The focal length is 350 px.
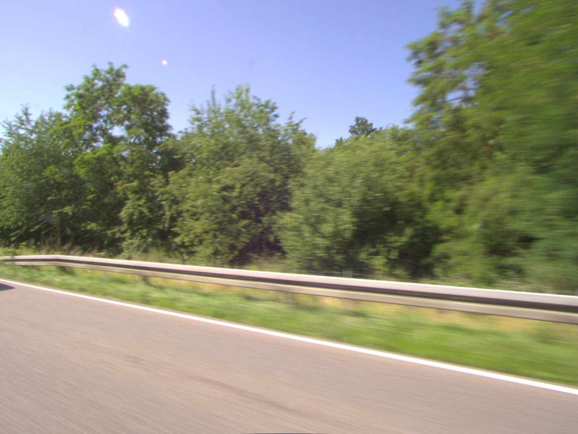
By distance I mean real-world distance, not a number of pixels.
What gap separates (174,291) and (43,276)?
16.8 feet

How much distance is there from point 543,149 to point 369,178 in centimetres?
663

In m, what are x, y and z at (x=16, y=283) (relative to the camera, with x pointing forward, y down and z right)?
(9.51, 1.74, -7.43)

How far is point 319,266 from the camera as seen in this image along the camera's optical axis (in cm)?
1688

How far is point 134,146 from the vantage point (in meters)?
26.2

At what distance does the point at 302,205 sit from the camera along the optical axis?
1636cm

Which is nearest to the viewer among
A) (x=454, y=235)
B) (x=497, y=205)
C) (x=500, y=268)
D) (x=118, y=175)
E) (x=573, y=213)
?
(x=573, y=213)

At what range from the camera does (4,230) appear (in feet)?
83.5

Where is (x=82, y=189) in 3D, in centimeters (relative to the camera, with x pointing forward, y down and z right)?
(2349, -177, -1380)

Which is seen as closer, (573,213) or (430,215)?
(573,213)

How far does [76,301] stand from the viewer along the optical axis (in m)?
7.27

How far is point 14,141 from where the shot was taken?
837 inches

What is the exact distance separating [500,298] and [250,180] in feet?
42.1

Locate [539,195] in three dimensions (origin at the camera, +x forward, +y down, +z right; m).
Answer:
(9.41, -0.53, 6.57)

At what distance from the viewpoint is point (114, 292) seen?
7.96m

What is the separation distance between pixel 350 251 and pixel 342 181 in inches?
120

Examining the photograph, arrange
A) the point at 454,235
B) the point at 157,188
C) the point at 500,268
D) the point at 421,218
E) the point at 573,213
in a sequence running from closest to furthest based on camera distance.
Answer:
the point at 573,213 → the point at 500,268 → the point at 454,235 → the point at 421,218 → the point at 157,188

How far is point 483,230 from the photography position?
13.1 metres

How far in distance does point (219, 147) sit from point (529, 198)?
616 inches

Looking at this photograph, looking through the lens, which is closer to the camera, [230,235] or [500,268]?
[500,268]

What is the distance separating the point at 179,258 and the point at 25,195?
1101 centimetres

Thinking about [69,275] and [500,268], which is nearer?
[69,275]

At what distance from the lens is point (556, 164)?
10.0m
